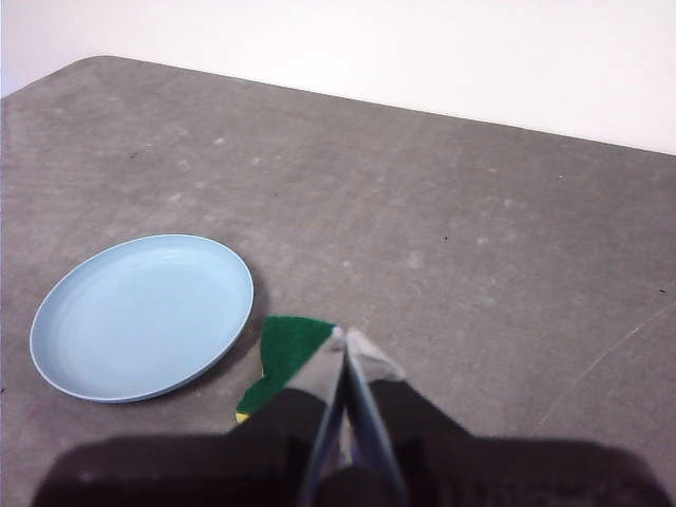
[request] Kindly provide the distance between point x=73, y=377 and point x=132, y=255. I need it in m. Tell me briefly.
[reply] Straight line: 0.147 meters.
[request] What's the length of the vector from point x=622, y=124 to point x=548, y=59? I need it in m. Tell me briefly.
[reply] Just about 0.142 meters.
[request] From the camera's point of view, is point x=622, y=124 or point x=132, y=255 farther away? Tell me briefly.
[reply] Point x=622, y=124, by depth.
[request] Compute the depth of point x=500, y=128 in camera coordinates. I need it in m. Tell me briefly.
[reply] It's roughly 0.740 meters from the lens.
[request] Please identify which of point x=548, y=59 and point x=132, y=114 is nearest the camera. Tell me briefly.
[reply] Point x=548, y=59, it seems.
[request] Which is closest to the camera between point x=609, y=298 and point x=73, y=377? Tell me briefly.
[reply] Point x=73, y=377 is the nearer one.
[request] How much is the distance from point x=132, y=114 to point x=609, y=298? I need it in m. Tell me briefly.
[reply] About 0.735 meters.
